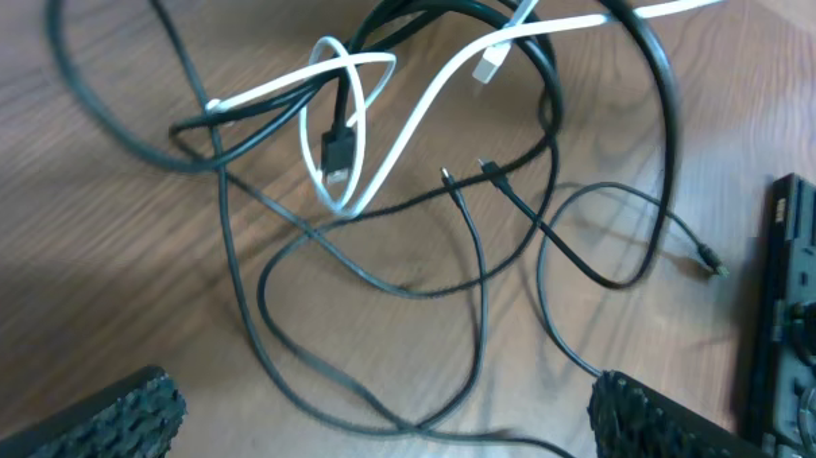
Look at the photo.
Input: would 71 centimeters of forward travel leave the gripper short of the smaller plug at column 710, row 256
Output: no
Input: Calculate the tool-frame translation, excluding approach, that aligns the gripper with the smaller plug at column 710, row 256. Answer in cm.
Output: Move the gripper 29.9 centimeters right and 11.6 centimeters down.
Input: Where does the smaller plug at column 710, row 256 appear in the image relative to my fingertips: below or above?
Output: The smaller plug at column 710, row 256 appears above the fingertips in the image.
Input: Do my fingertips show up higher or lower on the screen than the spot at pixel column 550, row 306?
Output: The fingertips are lower in the picture.
